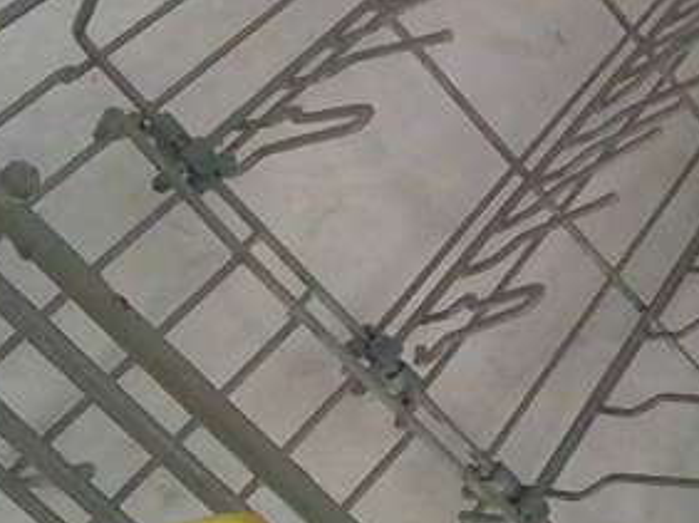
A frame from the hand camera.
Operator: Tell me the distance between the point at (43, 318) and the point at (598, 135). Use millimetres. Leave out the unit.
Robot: 378
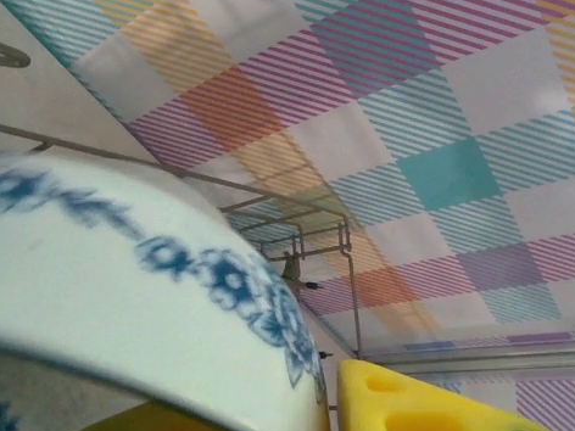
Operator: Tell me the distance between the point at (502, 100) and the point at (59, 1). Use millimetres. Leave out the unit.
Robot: 437
